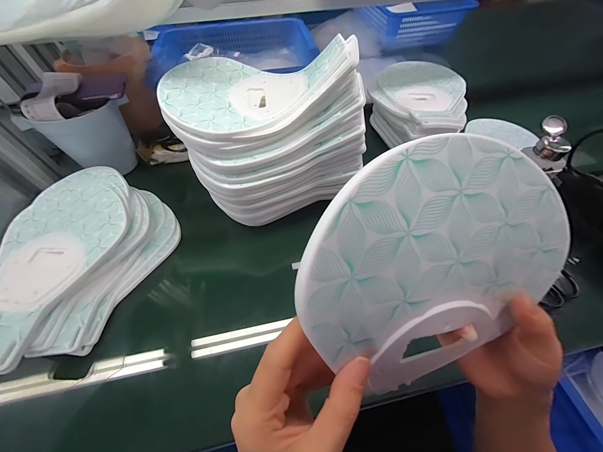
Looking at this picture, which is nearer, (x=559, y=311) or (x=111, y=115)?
(x=559, y=311)

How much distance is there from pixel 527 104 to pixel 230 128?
1.730 meters

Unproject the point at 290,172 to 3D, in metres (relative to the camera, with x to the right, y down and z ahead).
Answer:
(-0.016, -0.078, 0.371)

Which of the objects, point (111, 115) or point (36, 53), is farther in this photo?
point (36, 53)

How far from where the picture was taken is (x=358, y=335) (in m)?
0.134

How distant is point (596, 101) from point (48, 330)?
5.993 ft

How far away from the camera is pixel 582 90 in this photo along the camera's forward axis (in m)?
1.070

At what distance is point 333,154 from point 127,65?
506mm

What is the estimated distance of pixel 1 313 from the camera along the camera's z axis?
0.309 meters

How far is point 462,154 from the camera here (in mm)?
133

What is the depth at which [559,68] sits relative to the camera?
1.112 m

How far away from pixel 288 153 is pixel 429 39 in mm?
804

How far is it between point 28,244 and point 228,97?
0.359m

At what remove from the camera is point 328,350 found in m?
0.130

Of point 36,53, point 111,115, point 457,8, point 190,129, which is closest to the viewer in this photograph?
point 190,129

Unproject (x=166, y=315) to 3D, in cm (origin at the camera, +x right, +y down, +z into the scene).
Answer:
(-57.6, 38.4, 108.6)

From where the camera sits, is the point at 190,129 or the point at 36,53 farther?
the point at 36,53

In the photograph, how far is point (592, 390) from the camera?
0.569 meters

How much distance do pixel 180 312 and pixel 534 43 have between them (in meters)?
2.044

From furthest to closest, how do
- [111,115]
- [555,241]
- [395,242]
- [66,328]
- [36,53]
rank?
1. [36,53]
2. [111,115]
3. [66,328]
4. [555,241]
5. [395,242]

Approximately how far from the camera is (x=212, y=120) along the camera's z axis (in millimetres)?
310

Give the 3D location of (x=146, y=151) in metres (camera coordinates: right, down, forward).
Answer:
(-0.340, -0.164, 0.559)

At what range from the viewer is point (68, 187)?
0.422 meters
